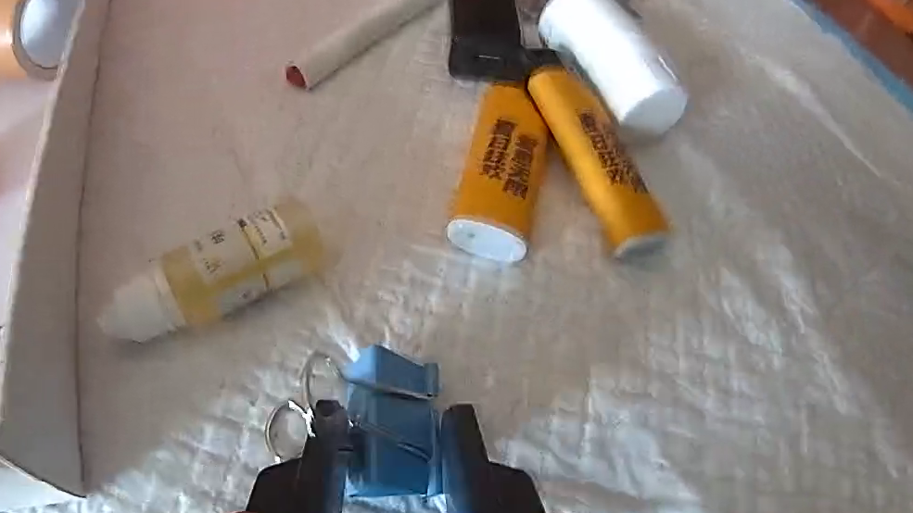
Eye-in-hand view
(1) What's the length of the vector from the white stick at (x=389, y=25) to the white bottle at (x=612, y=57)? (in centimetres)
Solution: Roughly 9.4 centimetres.
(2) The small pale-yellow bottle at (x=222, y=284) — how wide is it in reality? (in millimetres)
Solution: I'd put it at 21 millimetres.
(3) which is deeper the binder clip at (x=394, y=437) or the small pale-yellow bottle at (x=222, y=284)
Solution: The small pale-yellow bottle, I'd say.
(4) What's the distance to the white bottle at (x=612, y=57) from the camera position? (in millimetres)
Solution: Around 177 millimetres.
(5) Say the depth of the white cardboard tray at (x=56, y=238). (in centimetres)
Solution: I'd say 13.2 centimetres.
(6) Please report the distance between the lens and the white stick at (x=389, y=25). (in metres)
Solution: Somewhere near 0.222 metres.
